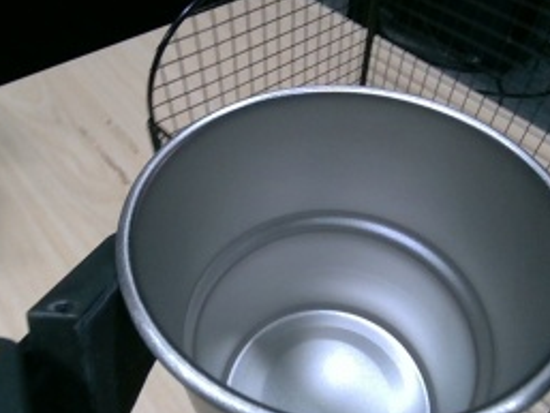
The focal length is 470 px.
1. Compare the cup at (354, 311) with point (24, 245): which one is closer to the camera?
cup at (354, 311)
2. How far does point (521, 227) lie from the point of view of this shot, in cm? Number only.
8.1
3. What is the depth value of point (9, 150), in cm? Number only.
41.5
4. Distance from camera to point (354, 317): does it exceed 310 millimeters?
nope
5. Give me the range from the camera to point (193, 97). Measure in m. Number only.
0.462
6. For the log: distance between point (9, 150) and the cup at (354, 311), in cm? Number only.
39.1
